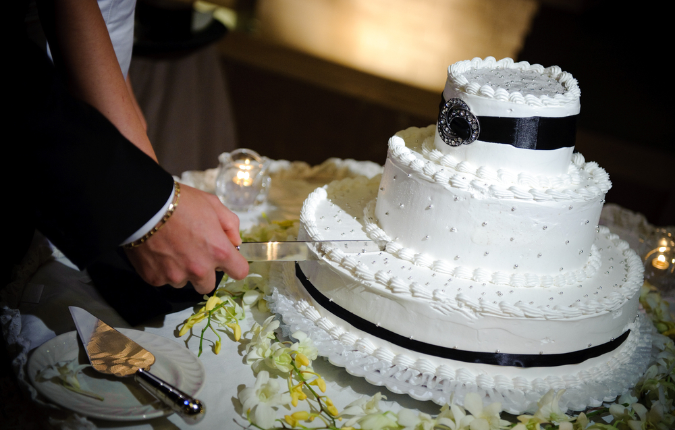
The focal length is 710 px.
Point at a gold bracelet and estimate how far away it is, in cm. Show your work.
Position in the image: (160, 221)
Edge pixels: (129, 248), (179, 184)
Span in the image = √((179 - 129)² + (248 - 184)²) = 81 px
Physical span ≈ 7.7 cm
Depth = focal length × physical span / span in the image = 710 × 7.7 / 81 = 67.5 cm
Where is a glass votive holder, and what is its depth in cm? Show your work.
Position in the image: (242, 179)
Edge pixels: (239, 210), (245, 148)
Span in the image = √((245 - 239)² + (210 - 148)²) = 62 px
Physical span ≈ 9.8 cm
Depth = focal length × physical span / span in the image = 710 × 9.8 / 62 = 112.2 cm
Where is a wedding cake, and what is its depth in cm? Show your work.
Position in the image: (479, 254)
Edge pixels: (449, 68), (528, 408)
Span in the image = √((528 - 449)² + (408 - 68)²) = 349 px
Physical span ≈ 37.4 cm
Depth = focal length × physical span / span in the image = 710 × 37.4 / 349 = 76.1 cm
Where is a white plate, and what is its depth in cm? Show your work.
Position in the image: (114, 387)
Edge pixels: (29, 377), (204, 377)
Span in the image = 204 - 29 = 175 px
Physical span ≈ 16.9 cm
Depth = focal length × physical span / span in the image = 710 × 16.9 / 175 = 68.6 cm
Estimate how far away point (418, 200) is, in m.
0.77
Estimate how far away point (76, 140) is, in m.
0.62
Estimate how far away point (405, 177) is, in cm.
78.0
